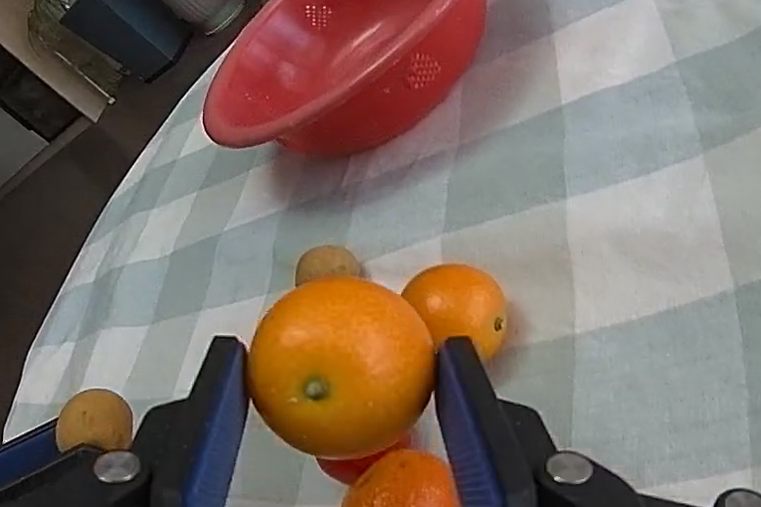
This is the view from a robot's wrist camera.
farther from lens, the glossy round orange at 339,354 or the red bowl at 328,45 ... red bowl
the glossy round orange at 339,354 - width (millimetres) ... 36
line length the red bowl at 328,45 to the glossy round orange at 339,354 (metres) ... 0.326
